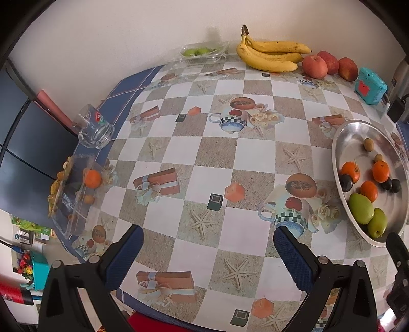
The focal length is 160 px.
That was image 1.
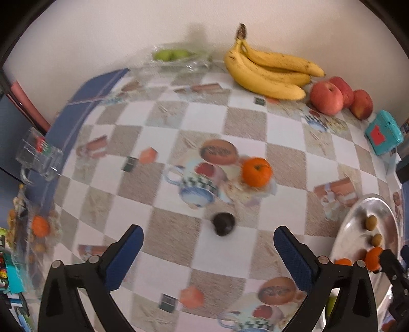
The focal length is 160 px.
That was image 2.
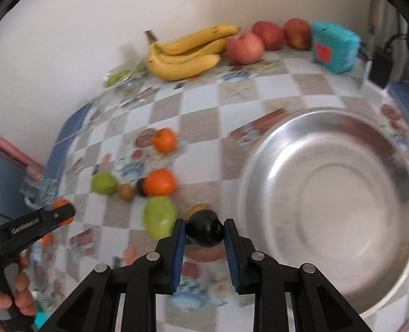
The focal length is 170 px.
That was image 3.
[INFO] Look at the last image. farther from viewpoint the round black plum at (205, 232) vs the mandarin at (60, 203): the mandarin
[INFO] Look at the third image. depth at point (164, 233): 0.170 m
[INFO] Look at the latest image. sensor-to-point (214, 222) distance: 0.112 m
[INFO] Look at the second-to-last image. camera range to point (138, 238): 0.097 m
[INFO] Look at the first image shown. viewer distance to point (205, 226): 0.221 m
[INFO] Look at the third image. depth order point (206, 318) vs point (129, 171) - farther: point (129, 171)
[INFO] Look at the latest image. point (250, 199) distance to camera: 0.159 m
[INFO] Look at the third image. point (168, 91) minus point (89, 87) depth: -0.154 m
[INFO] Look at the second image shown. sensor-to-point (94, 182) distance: 0.212 m
